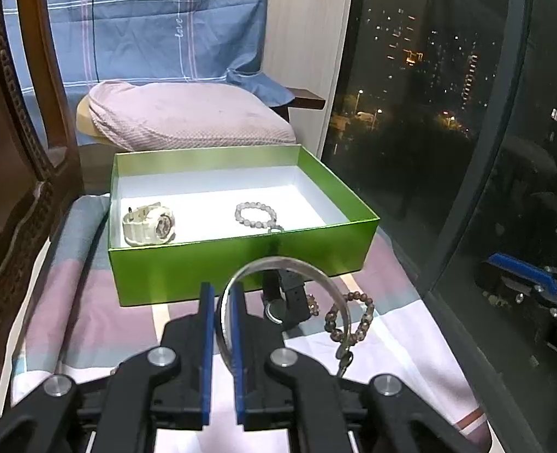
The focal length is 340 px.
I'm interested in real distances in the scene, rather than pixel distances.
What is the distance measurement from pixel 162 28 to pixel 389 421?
1150 millimetres

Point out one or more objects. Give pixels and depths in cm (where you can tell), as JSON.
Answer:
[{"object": "pale bead bracelet", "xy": [256, 217]}, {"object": "white watch", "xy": [148, 225], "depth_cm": 34.6}, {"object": "thin silver bangle", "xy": [277, 261]}, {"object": "green box", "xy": [238, 260]}]

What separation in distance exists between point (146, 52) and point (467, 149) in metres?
1.02

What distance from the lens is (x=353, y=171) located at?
4.362 feet

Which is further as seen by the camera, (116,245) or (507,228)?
(507,228)

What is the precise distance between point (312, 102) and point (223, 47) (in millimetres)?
354

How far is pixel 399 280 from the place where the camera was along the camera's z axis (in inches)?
15.29

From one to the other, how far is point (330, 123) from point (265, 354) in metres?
1.42

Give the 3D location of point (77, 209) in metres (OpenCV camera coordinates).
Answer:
(-0.239, -0.019, 0.350)

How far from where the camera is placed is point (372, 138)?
3.942 feet

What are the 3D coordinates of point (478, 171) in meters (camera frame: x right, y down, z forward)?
(0.519, -0.127, 0.742)

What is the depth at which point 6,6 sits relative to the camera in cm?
59.1

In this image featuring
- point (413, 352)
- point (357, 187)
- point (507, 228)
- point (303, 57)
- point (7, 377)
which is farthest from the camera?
point (357, 187)

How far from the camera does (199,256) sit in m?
0.29

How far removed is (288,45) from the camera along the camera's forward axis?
1.12 meters

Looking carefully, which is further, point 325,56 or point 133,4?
point 325,56

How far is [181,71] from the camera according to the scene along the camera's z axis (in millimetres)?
995

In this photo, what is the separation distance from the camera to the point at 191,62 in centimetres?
99.6
